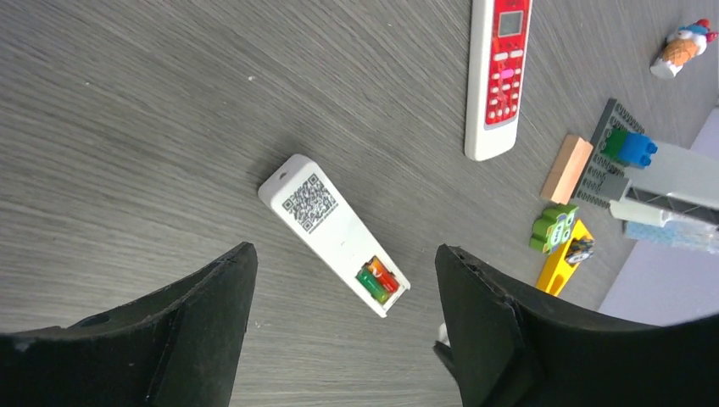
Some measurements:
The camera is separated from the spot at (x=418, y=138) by 272 mm.
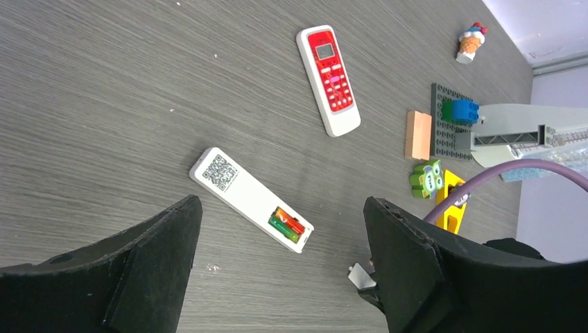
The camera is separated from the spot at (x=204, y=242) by 292 mm.
